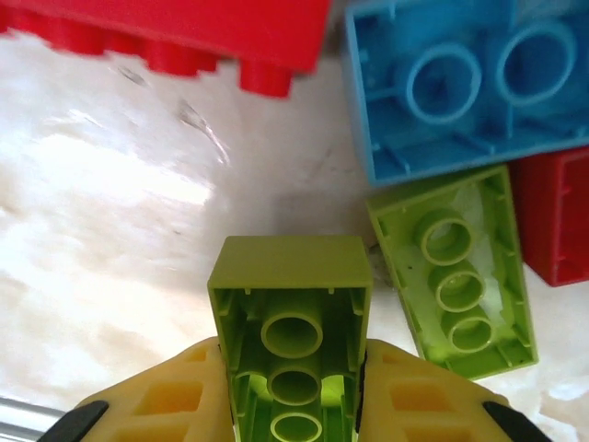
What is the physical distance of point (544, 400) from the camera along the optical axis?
13.0 cm

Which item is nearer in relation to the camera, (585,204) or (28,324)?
(585,204)

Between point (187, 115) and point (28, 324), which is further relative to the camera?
point (28, 324)

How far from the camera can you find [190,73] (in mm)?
62

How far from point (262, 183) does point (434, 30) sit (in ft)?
0.169

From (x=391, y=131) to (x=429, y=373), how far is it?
2.00 inches

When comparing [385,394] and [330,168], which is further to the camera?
[330,168]

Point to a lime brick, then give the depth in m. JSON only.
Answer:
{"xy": [290, 295], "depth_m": 0.077}

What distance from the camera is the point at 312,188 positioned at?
9.6 centimetres

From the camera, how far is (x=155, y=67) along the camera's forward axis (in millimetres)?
60

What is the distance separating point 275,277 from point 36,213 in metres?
0.075

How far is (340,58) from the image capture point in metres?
0.082

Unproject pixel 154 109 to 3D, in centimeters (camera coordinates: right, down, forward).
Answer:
(-3.4, -2.8, 8.7)

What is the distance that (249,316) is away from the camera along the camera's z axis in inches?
3.45

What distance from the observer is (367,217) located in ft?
0.327

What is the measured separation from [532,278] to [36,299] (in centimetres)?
15.2

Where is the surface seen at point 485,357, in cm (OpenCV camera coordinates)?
(5.7, 4.0, 10.7)

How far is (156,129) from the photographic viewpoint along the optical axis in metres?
0.089
